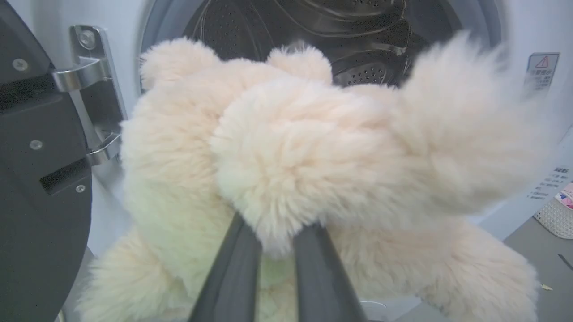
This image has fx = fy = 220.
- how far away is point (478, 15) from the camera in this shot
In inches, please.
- 6.0 inches
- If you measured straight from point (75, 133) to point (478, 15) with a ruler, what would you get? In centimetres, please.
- 33.0 centimetres
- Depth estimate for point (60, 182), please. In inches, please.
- 7.1 inches
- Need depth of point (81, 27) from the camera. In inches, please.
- 6.6 inches
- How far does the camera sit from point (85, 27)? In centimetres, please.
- 16.8 centimetres
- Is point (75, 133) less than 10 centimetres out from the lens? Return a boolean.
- false
